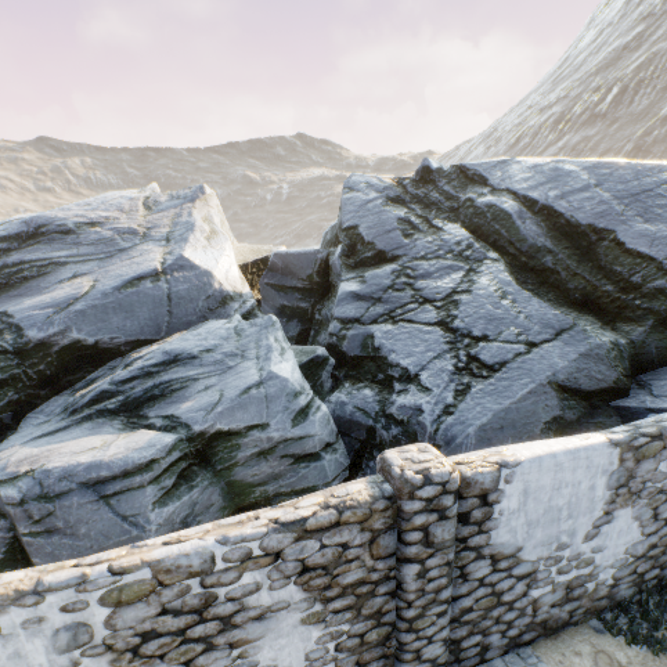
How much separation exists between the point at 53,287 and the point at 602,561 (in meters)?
14.6

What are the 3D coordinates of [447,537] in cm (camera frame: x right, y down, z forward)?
(125, 225, 472)

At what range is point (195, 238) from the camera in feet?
46.8

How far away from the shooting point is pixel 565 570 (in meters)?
5.81

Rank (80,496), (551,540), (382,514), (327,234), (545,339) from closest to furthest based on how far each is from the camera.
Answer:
(382,514)
(551,540)
(80,496)
(545,339)
(327,234)

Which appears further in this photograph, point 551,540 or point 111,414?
point 111,414

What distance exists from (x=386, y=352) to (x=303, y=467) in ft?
10.1

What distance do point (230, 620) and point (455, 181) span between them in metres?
13.6

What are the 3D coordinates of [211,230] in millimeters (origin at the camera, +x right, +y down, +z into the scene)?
(-4181, -3456, 15357)

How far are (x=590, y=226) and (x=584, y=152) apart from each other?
72.3 m

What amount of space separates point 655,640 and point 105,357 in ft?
40.9

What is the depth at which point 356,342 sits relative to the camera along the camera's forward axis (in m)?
10.4

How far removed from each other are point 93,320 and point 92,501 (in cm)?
585

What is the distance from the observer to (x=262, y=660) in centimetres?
440

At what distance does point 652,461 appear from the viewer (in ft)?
19.4

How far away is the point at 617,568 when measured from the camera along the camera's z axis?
6206mm

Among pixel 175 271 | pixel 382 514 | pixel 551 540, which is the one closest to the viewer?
pixel 382 514

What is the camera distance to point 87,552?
6585mm

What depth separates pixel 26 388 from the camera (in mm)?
11000

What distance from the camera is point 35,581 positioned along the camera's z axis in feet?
11.6

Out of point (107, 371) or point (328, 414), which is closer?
point (328, 414)

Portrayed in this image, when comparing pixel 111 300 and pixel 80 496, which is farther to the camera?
pixel 111 300

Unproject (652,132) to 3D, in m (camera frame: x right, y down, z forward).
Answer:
(43.63, -27.27, 63.88)
